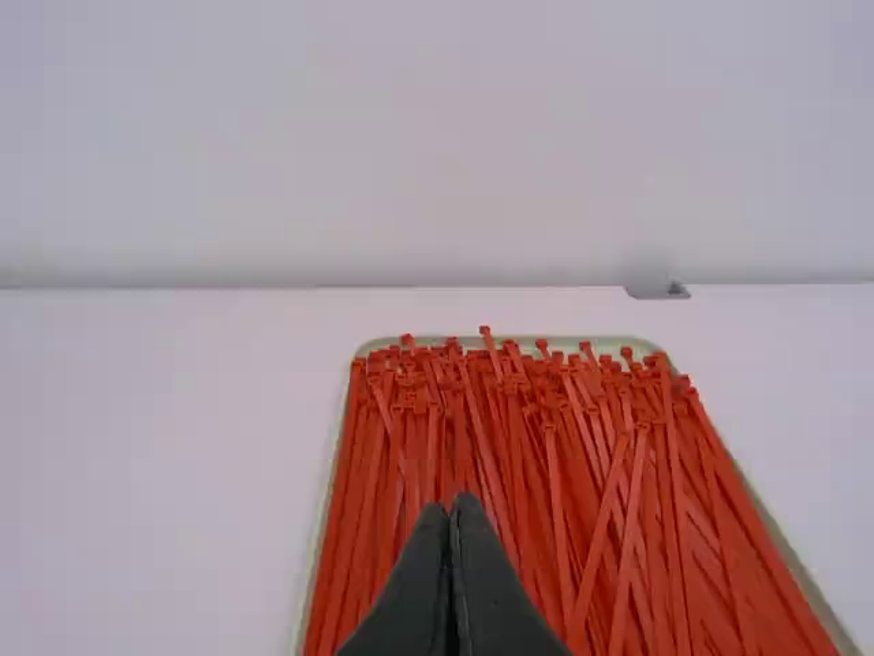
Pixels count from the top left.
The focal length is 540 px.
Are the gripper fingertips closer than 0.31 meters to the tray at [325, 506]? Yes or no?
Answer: Yes.
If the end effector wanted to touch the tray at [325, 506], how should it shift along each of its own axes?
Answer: Left 0.074 meters, down 0.160 meters, forward 0.170 meters.
